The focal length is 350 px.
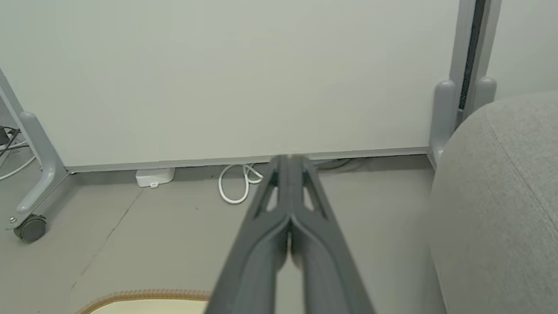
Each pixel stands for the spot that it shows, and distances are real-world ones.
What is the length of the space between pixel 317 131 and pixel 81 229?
1.981 ft

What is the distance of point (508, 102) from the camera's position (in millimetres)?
408

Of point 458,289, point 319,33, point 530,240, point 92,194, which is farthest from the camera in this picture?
point 92,194

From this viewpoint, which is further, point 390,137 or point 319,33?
point 390,137

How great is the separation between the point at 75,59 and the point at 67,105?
0.128 m

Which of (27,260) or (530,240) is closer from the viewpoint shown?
(530,240)

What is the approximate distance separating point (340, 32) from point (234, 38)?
20.7cm

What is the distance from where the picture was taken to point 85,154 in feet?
2.946

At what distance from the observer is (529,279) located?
255mm

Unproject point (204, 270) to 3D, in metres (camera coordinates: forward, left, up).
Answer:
(0.692, 0.146, -0.223)

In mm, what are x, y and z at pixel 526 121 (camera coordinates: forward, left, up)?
(359, -266, 38)

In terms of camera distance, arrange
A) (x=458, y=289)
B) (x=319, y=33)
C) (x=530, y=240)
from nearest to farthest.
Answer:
1. (x=530, y=240)
2. (x=458, y=289)
3. (x=319, y=33)

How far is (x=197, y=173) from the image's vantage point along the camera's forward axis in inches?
37.58

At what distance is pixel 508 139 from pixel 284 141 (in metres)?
0.517

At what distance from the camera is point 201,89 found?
75.6cm

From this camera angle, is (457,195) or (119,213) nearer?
(457,195)

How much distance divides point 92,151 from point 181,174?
8.86 inches

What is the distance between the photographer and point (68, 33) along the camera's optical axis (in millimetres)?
710

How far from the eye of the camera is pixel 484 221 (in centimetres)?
32.9

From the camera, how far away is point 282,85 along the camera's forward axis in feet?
2.398

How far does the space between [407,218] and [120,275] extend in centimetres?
59.8

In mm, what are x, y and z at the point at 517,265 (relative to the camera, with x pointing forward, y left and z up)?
(269, -191, -88)

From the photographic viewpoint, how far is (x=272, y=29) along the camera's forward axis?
2.180 feet
